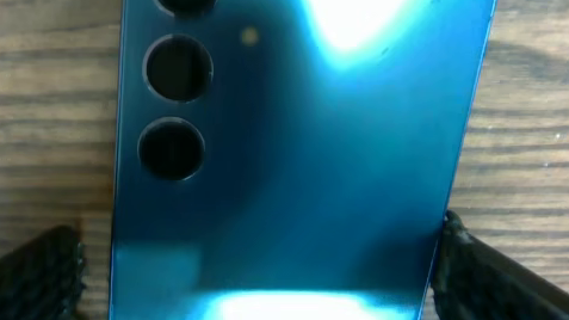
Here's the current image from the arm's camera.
Prompt: What is the two-direction offset between the gripper axis and the phone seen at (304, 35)? Report lengths in cm.
Response: Right 1.3 cm and up 5.1 cm.

Prompt: How far forward of the tool tip is the phone, along the tool axis? Report lengths in cm.
Response: 0.6 cm.

